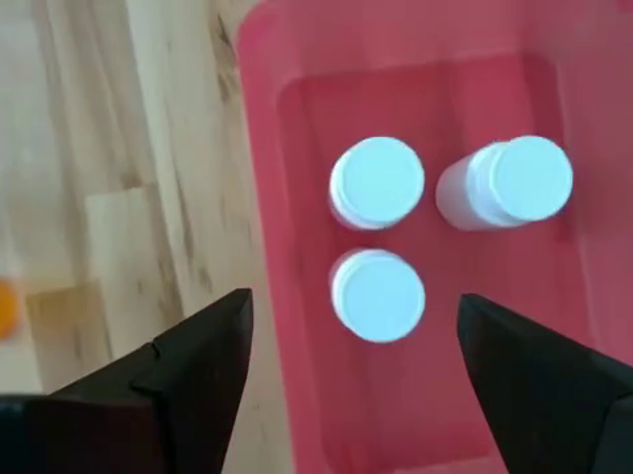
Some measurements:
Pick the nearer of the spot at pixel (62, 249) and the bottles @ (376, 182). the bottles @ (376, 182)
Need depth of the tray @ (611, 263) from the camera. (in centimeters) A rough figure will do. 23 centimeters
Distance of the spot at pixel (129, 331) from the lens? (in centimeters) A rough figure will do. 25 centimeters
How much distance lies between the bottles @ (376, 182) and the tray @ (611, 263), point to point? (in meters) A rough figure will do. 0.15 meters
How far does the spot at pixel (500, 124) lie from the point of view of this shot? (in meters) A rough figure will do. 0.25 meters
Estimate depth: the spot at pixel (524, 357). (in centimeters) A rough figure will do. 8 centimeters
